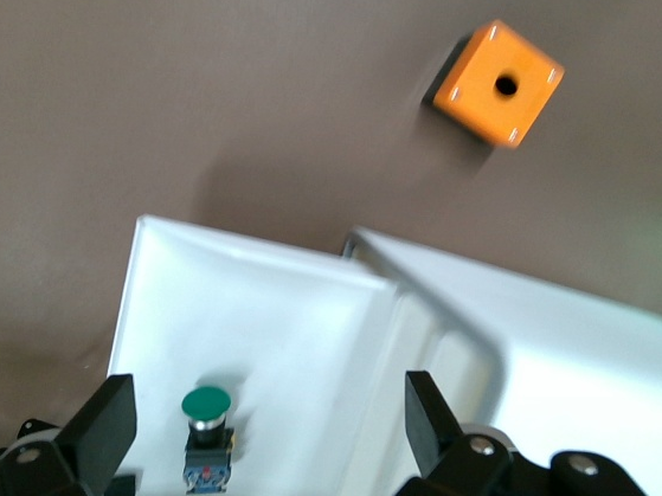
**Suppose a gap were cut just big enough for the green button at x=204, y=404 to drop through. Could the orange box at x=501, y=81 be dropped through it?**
No

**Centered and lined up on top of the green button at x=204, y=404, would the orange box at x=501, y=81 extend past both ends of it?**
Yes

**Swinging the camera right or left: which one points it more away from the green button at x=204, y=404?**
Right

